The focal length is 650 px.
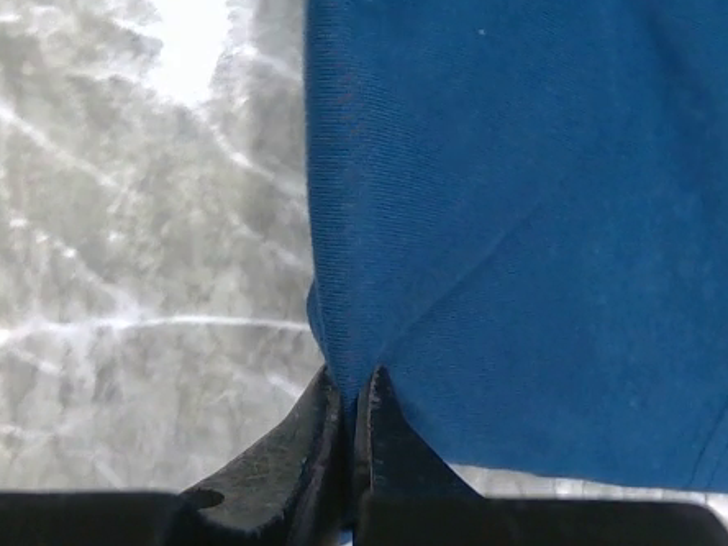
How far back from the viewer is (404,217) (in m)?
0.164

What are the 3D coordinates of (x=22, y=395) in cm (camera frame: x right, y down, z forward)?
(-10.6, 3.8, 19.8)

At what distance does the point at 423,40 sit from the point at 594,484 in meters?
0.151

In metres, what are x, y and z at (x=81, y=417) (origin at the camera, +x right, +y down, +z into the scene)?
(-0.088, 0.045, 0.200)

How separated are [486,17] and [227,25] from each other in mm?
73

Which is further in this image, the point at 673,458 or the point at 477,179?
the point at 673,458

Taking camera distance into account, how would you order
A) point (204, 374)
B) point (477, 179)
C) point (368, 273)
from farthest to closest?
point (204, 374) → point (477, 179) → point (368, 273)

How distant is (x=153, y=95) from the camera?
18.9 cm

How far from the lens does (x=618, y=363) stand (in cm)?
19.7

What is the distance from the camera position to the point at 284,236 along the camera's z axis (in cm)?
19.7

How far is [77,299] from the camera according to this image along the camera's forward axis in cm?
19.5

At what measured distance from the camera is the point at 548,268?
192 millimetres

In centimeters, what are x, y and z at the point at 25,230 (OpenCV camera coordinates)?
(-10.0, -1.2, 19.2)

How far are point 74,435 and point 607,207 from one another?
0.585 feet

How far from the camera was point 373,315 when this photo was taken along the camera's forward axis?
0.497 ft

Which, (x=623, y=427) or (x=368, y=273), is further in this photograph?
(x=623, y=427)

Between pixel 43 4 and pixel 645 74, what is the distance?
0.173m

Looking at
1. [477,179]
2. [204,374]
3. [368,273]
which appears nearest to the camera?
[368,273]

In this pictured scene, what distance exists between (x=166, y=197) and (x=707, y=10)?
16.5 centimetres

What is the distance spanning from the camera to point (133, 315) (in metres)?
0.197

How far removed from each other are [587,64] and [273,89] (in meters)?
0.091

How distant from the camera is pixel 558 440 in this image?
0.201 meters

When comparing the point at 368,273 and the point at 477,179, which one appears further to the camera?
the point at 477,179
